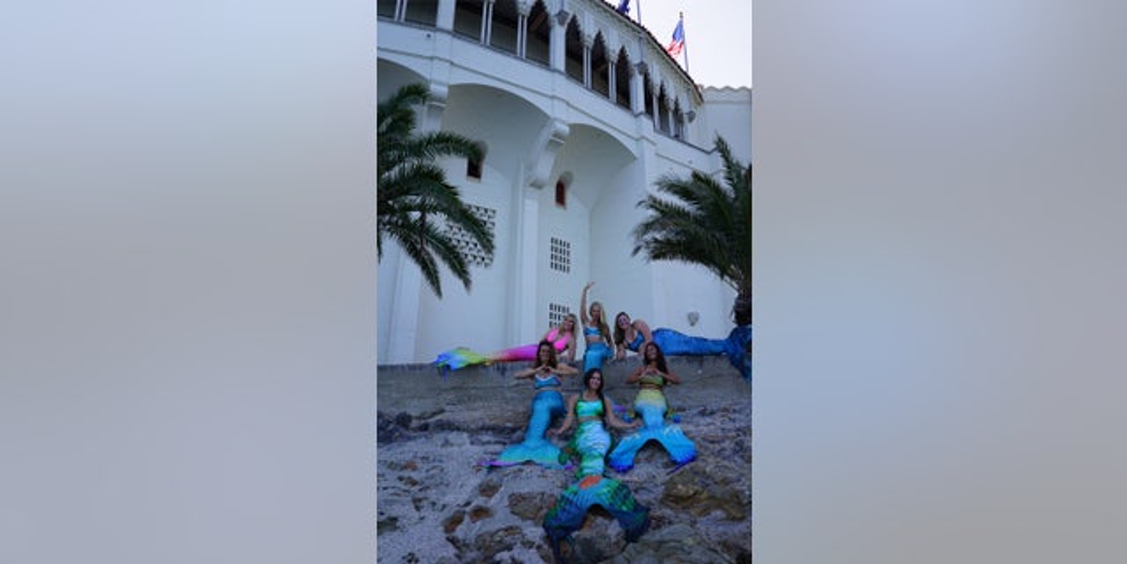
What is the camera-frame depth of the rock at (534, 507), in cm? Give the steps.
Edge pixels: (508, 498), (554, 504)
Actual size across the view ≈ 25.8 cm
Apparent size = √((554 − 508)² + (504 − 498)²) = 46 px
Focal length ≈ 810 px
Distance = focal length × actual size ÷ apparent size = 810 × 25.8 ÷ 46 = 454.3 cm
